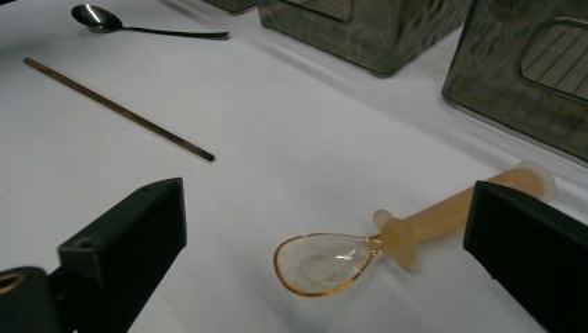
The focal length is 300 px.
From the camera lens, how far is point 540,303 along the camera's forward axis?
2.61 inches

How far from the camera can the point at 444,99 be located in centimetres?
19.6

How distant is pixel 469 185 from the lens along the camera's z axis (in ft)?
0.499

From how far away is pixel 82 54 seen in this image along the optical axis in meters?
0.291

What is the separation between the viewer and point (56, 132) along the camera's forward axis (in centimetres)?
21.6

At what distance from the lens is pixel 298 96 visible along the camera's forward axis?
213 mm

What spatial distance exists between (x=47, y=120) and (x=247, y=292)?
0.213 m

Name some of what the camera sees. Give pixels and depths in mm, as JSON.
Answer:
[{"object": "amber spoon", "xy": [326, 262], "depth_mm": 132}, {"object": "bench", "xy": [291, 139], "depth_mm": 186}]

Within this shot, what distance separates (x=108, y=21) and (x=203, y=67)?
0.487 feet

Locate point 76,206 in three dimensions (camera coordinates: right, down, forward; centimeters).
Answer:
(-12.3, 2.2, 17.0)

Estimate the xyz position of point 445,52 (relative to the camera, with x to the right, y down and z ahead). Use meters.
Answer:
(0.117, -0.088, 0.230)

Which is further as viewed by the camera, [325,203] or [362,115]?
[362,115]

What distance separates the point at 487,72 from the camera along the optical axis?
0.538ft

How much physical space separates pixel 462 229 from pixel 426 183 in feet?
0.092

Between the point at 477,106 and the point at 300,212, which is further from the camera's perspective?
the point at 477,106

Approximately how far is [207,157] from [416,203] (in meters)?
0.121

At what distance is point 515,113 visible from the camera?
16.5 centimetres

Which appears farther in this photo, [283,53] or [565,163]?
[283,53]
